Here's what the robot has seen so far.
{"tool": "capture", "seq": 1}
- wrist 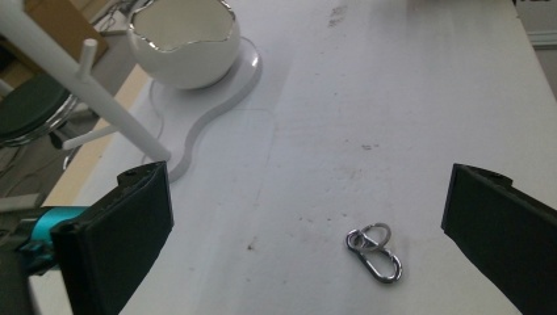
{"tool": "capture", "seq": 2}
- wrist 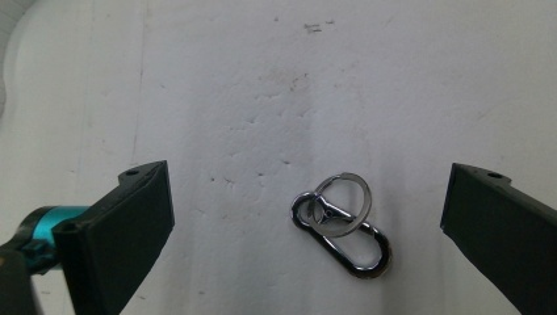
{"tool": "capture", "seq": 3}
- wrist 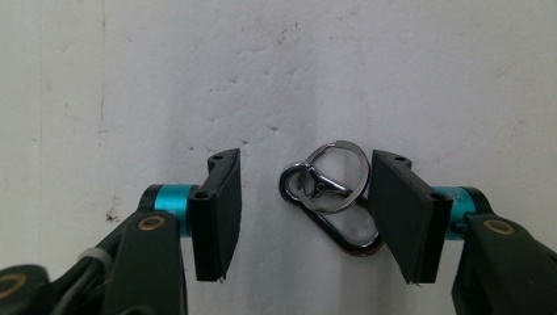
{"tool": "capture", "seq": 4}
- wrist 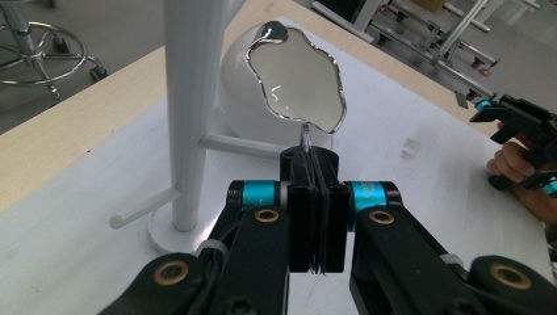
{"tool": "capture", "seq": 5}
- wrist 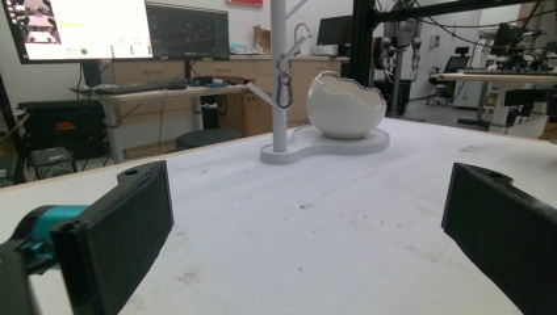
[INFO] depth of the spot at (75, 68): 2522 millimeters
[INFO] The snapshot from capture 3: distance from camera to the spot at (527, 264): 55 millimeters
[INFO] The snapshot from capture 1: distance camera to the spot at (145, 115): 397 millimeters
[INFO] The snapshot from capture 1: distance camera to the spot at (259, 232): 260 millimeters
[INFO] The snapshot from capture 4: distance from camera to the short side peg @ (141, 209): 144 millimeters
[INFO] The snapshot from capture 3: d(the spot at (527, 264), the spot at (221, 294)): 109 millimeters
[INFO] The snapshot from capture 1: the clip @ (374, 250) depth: 226 millimeters
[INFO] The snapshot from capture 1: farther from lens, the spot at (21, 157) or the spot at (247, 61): the spot at (21, 157)
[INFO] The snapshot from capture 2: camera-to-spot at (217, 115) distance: 152 millimeters
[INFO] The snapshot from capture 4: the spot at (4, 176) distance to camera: 240 millimeters
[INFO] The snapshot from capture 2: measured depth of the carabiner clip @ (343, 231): 131 millimeters
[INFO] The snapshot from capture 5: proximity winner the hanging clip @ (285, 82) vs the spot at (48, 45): the hanging clip @ (285, 82)
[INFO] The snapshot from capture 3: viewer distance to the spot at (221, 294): 125 millimeters
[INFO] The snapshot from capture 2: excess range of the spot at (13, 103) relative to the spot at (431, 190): 48 millimeters
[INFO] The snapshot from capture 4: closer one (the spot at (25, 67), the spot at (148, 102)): the spot at (148, 102)
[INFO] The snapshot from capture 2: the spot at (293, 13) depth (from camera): 156 millimeters
